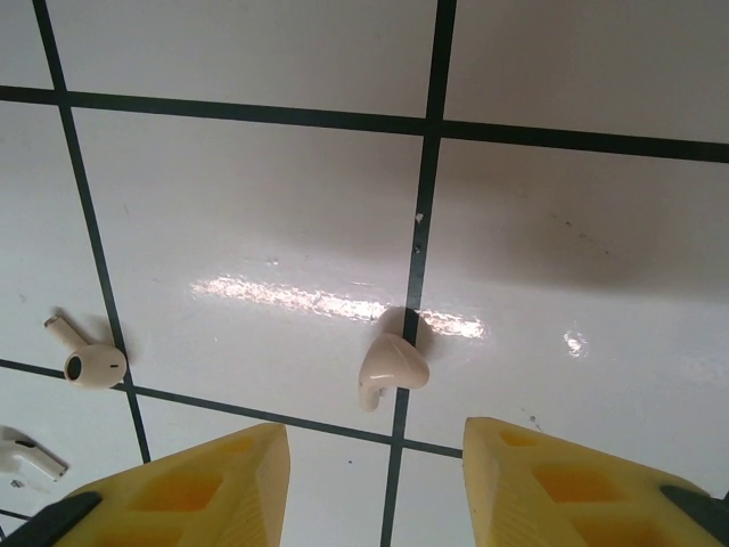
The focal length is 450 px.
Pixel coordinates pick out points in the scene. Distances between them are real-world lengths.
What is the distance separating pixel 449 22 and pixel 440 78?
11 millimetres

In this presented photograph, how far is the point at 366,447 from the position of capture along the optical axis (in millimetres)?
153

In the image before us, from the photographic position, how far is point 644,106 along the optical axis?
94mm

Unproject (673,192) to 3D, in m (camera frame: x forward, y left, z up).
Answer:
(0.100, -0.069, 0.019)

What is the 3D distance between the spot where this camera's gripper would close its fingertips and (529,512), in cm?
4.0

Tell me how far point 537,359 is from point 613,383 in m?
0.022

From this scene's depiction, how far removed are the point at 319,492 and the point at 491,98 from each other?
0.479ft

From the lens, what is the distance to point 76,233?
13.9 cm

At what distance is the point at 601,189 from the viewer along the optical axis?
0.103 metres

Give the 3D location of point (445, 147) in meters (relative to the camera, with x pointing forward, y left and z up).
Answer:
(0.106, -0.019, 0.031)

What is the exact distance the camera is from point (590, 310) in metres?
0.116

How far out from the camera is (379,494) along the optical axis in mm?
162

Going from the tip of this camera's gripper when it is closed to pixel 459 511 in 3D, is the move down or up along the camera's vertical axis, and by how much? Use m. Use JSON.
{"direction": "down", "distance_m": 0.048}

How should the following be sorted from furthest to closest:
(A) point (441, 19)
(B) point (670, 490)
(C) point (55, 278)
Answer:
1. (C) point (55, 278)
2. (A) point (441, 19)
3. (B) point (670, 490)

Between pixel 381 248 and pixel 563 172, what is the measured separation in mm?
48

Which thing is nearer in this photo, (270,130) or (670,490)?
(670,490)

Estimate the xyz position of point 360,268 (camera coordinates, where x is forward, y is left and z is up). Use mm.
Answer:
(124, 1, 3)

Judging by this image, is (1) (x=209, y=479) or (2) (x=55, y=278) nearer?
(1) (x=209, y=479)

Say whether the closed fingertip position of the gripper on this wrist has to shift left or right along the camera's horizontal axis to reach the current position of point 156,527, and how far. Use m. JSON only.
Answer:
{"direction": "left", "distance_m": 0.029}

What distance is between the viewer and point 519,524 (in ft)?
0.198

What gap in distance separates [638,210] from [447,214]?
0.044 m

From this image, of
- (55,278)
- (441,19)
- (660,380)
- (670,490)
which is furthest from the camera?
(55,278)

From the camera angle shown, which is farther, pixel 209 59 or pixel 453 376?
pixel 453 376

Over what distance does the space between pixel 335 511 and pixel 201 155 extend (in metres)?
0.136

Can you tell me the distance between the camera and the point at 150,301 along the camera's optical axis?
5.69 inches

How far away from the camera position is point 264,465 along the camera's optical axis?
76 mm

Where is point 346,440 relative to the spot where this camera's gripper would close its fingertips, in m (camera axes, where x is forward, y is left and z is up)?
(0.061, 0.008, -0.021)
